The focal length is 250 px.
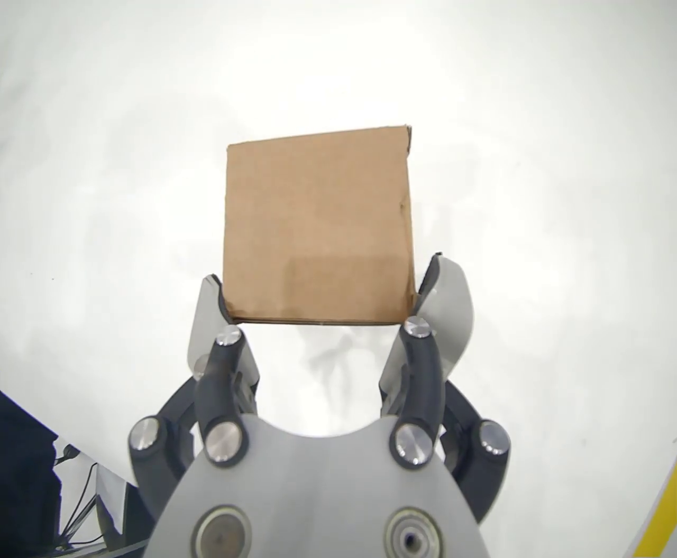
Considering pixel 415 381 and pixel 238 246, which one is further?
pixel 238 246

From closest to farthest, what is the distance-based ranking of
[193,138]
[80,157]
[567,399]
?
[567,399]
[193,138]
[80,157]

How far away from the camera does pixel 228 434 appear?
5.6cm

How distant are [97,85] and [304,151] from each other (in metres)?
0.325

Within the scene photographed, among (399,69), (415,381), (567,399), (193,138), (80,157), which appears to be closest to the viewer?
(415,381)

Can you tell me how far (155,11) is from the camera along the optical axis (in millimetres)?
242

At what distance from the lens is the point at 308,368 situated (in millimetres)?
200

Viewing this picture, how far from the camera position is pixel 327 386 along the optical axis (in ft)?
0.643

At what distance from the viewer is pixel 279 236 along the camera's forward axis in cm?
10.8

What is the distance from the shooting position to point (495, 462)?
0.063 m

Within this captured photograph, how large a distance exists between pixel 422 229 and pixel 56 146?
0.411 meters

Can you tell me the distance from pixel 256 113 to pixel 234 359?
8.40 inches

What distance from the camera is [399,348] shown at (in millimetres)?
84

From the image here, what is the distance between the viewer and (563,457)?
0.512 feet

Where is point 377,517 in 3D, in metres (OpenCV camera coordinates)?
(0.009, 0.048, 0.045)

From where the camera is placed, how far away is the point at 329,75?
0.201 meters

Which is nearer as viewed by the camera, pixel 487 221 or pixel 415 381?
pixel 415 381

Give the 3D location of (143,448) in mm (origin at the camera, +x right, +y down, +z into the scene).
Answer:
(-51, 50, 64)

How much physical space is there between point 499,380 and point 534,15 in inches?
10.84

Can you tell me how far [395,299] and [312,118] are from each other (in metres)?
0.175

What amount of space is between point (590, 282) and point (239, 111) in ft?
0.998

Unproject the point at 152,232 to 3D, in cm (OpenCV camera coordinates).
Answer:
(-16.8, -3.3, 23.5)

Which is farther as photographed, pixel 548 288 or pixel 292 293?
pixel 548 288
